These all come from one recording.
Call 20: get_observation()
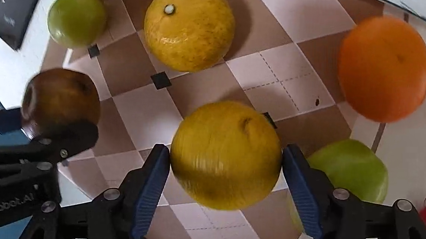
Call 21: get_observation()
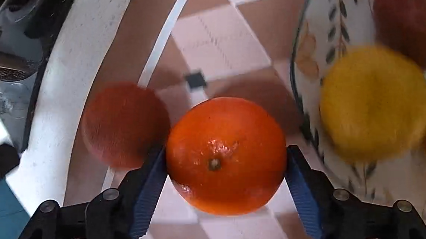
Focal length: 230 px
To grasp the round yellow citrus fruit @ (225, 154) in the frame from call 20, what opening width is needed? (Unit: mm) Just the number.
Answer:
55
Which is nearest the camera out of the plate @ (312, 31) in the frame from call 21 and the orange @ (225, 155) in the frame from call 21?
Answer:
orange
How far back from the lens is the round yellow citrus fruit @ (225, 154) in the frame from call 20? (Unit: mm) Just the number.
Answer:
99
